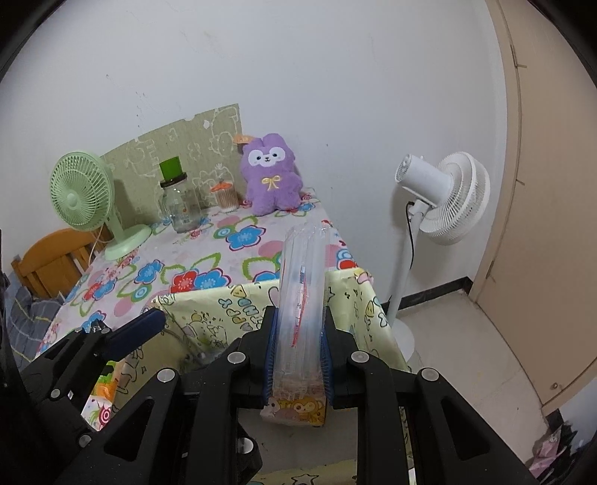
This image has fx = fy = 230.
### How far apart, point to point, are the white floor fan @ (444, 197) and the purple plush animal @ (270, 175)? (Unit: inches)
roughly 18.1 inches

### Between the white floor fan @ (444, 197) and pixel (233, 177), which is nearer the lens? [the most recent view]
the white floor fan @ (444, 197)

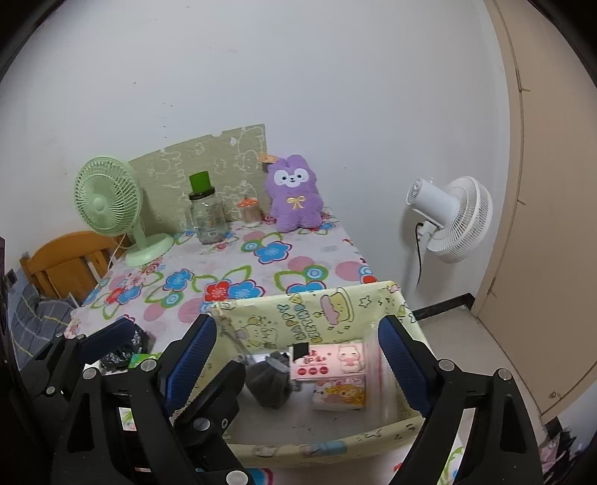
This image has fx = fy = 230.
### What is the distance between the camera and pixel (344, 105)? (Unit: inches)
roughly 22.1 inches

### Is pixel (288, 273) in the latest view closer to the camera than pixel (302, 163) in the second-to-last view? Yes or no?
yes

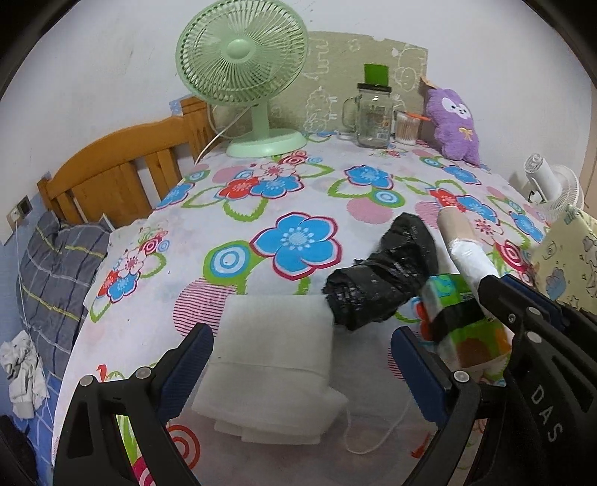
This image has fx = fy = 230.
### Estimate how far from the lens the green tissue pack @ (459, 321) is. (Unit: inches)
roughly 4.6 inches

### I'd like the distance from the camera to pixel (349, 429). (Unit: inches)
roughly 4.0 inches

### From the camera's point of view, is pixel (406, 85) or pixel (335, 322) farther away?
pixel (406, 85)

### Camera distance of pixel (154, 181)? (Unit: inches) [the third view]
roughly 22.4 inches

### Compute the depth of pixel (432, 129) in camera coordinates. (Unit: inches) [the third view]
roughly 17.3 inches

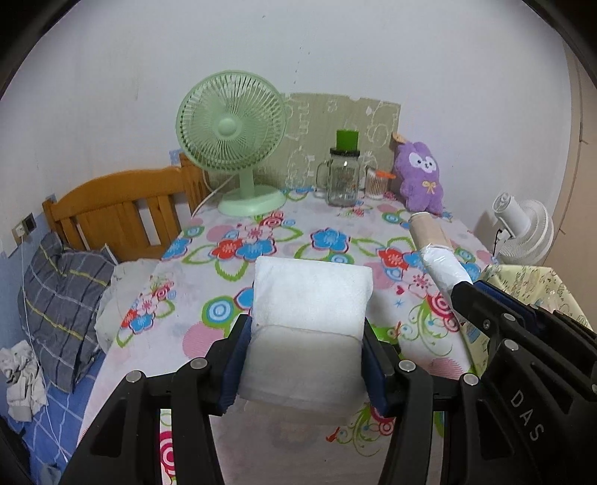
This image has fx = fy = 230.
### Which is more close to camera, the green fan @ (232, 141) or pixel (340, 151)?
the green fan @ (232, 141)

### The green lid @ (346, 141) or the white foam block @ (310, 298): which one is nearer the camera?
the white foam block

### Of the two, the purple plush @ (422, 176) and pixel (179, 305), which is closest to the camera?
pixel (179, 305)

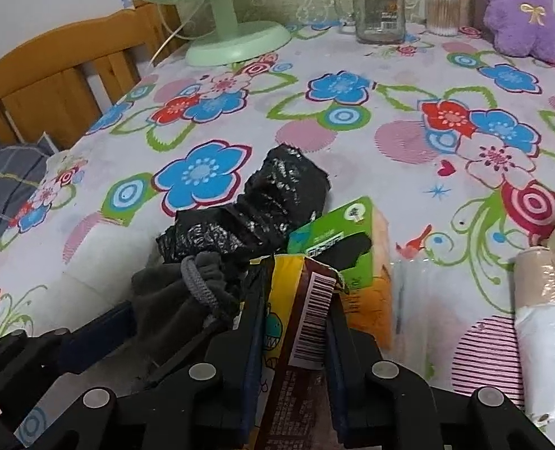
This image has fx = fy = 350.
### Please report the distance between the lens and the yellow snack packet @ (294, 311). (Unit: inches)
roughly 4.0 inches

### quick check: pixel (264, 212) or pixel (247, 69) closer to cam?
pixel (264, 212)

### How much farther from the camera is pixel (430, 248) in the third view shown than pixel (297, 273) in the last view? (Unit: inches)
2.0 inches

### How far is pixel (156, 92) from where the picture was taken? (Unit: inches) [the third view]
roughly 15.7 inches

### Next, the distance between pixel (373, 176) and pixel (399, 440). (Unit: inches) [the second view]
roughly 28.2 inches

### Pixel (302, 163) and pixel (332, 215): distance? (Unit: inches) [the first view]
roughly 7.6 inches

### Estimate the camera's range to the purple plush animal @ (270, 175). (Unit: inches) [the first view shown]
roughly 19.9 inches

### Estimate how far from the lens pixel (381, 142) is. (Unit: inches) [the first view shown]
roughly 24.0 inches

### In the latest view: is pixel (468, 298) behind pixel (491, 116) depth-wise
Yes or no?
no

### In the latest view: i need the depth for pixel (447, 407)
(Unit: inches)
roughly 2.7 inches

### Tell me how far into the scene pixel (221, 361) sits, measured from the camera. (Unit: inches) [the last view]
roughly 3.3 inches

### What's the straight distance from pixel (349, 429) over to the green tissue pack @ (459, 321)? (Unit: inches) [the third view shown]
roughly 3.7 inches

